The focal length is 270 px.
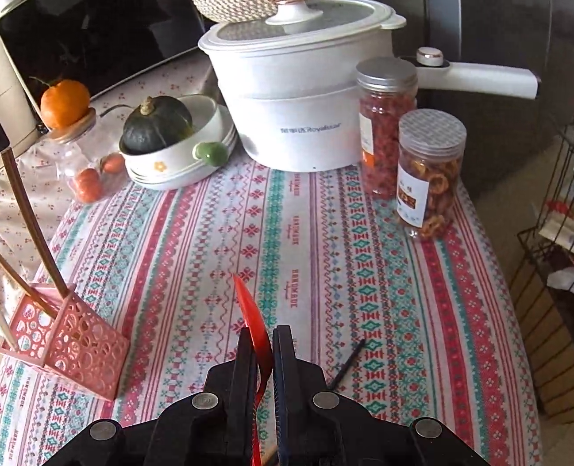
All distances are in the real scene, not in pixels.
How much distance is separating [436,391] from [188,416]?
0.222 metres

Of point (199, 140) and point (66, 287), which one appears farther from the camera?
point (199, 140)

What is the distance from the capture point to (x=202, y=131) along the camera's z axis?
392 mm

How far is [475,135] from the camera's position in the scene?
55.6cm

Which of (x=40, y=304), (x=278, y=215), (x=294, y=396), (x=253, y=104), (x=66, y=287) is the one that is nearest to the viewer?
(x=294, y=396)

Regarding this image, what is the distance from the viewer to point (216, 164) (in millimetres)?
376

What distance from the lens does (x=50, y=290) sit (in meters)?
0.229

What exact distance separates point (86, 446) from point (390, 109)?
31.1 cm

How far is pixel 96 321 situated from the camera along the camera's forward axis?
24.8cm

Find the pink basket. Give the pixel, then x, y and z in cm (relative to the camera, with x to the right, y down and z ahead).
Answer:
[65, 343], at (-17.6, 8.7, 20.5)

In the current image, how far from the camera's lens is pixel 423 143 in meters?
0.233

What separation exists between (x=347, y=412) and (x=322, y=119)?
31.2 cm

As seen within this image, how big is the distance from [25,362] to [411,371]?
318 millimetres

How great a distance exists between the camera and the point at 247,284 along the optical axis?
319mm

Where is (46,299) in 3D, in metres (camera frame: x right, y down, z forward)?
(-0.228, 0.062, 0.244)

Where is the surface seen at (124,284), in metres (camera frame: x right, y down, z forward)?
(-0.190, 0.059, 0.344)

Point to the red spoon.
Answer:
[252, 317]

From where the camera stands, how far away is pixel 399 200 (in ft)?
0.994

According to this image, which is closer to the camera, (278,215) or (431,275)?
(431,275)
